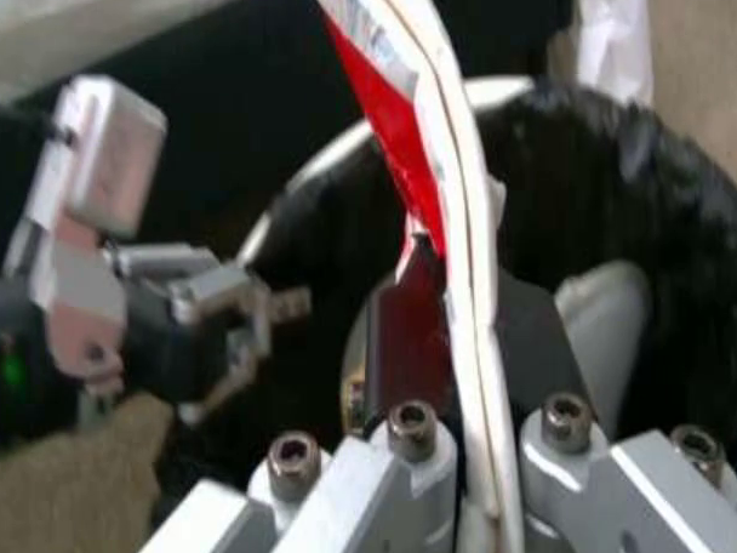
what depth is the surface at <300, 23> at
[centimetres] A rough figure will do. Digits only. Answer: 58
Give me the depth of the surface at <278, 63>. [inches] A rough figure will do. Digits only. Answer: 24
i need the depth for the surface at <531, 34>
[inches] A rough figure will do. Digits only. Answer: 26
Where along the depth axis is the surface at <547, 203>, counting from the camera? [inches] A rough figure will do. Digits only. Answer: 11
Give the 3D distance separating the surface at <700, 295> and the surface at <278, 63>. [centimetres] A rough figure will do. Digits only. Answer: 46
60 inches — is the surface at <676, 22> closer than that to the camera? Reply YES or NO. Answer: YES
